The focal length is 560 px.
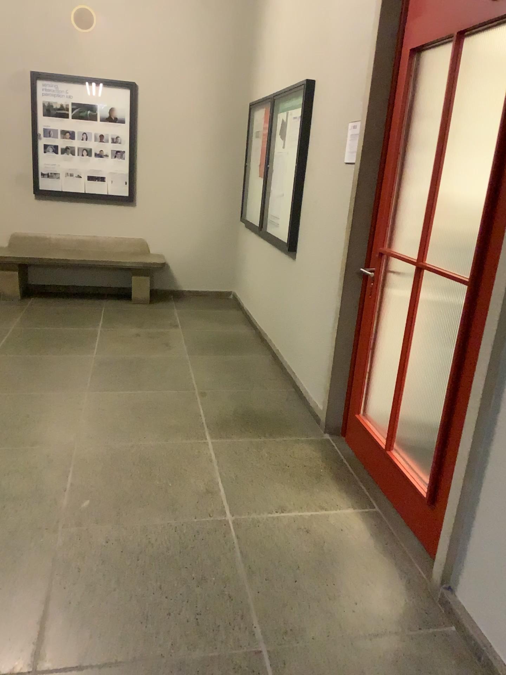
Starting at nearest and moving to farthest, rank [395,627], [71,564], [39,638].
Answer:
[39,638] < [395,627] < [71,564]

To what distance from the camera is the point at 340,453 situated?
3.01m

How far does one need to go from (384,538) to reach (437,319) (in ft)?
3.10

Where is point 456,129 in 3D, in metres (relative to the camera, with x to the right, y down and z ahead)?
(0.80, -0.79, 2.19)

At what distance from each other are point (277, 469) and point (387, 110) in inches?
72.4

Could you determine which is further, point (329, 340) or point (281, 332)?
point (281, 332)

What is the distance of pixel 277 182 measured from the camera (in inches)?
177

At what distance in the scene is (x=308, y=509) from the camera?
249cm

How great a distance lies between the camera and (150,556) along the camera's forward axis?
212 centimetres

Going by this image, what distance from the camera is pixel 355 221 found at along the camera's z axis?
114 inches

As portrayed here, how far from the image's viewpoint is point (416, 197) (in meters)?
2.57

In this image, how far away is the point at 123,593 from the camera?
193 centimetres

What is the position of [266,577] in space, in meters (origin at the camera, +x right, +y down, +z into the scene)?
(0.05, 0.92, 2.06)

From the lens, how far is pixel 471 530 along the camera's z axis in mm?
1858

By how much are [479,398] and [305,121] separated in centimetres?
260

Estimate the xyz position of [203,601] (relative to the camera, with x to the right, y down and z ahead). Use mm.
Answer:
(-170, 938, 1924)

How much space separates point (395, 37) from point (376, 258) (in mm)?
1039

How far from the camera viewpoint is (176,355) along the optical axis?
425cm

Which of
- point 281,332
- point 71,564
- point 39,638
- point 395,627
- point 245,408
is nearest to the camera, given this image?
point 39,638

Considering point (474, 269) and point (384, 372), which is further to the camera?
point (384, 372)

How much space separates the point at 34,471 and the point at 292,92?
3.05m

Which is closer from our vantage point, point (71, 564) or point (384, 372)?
point (71, 564)

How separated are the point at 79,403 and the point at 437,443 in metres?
2.12
